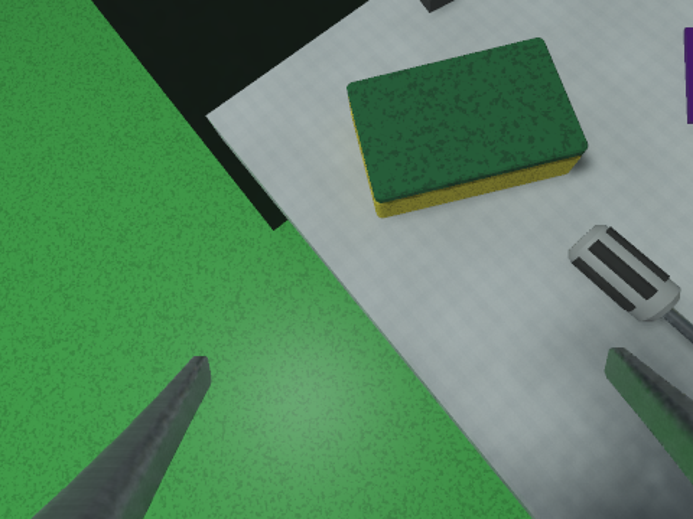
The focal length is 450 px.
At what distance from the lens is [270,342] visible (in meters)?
1.125

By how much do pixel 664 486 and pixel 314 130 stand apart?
25.2 cm

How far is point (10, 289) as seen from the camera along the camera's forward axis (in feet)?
4.080

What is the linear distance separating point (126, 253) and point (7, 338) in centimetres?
36.2

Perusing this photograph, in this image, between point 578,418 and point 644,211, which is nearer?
point 578,418

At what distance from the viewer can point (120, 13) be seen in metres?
0.528

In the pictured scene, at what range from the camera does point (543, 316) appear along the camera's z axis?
22.4 centimetres

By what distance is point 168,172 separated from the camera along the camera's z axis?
1292mm

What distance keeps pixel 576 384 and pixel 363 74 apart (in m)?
0.210

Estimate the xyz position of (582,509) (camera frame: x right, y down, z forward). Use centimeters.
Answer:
(10.6, 11.3, 19.9)

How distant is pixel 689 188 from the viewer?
0.233m

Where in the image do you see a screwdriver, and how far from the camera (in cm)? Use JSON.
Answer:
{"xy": [646, 291], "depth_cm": 19.8}

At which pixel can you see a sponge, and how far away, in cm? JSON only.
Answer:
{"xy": [464, 127], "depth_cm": 22.7}

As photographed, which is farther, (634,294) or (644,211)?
(644,211)

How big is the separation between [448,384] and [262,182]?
0.152 meters

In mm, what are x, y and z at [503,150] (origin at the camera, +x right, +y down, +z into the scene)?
(78, -54, 221)

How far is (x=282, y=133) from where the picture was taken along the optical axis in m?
0.270

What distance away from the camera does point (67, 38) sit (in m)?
1.468
